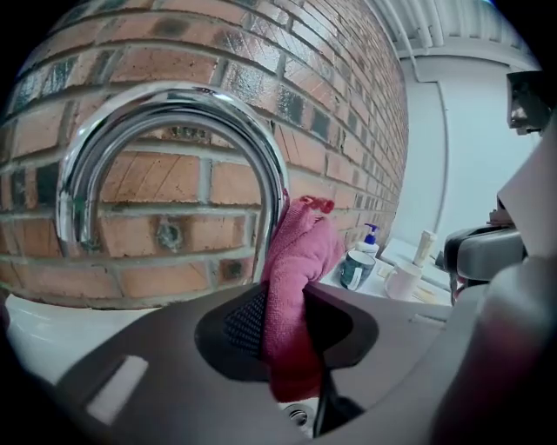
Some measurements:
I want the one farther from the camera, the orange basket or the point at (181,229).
I don't see any orange basket in this image.
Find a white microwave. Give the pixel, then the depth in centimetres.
I don't see a white microwave.
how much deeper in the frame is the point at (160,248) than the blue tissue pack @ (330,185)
The camera can't see the blue tissue pack from here.
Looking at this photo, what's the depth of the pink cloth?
The pink cloth sits about 8.9 centimeters away.
